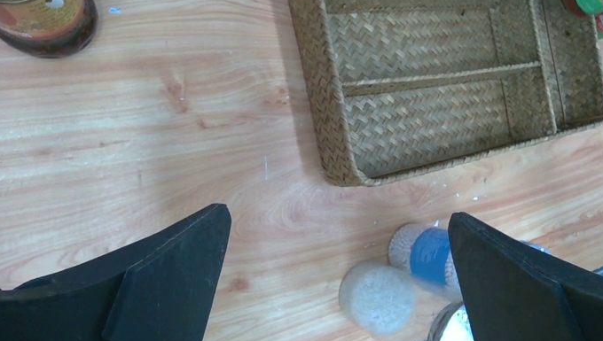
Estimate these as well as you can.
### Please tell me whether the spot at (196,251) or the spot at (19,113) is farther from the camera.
the spot at (19,113)

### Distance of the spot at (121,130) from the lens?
31.5 cm

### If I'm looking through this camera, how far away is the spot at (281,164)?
35.4 cm

